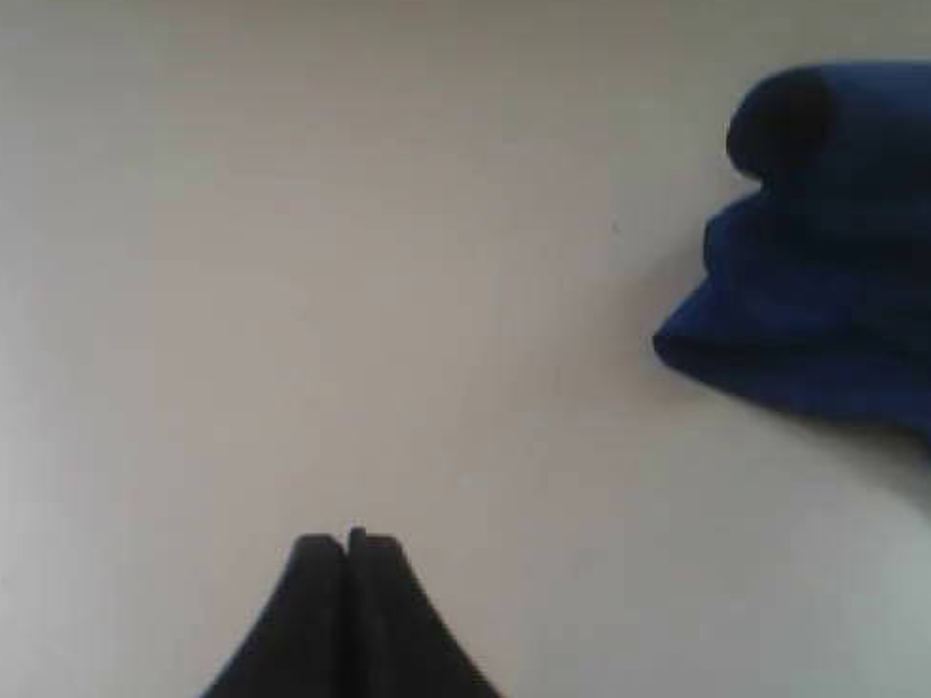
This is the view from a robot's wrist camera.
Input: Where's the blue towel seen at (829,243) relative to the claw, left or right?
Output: right
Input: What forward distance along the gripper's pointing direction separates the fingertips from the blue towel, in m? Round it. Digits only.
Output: 0.22
